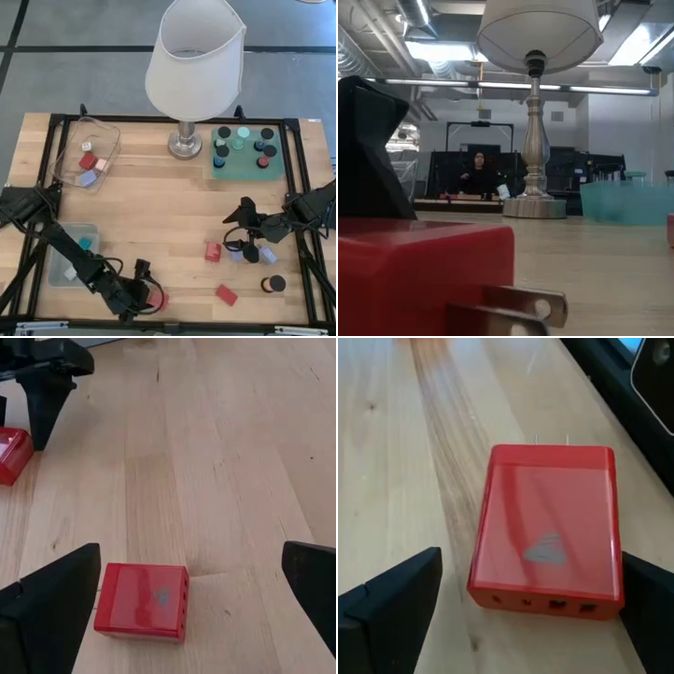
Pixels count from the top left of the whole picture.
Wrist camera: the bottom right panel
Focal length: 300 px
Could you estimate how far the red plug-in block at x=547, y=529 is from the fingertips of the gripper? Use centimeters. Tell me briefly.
My estimate: 2.1 cm.
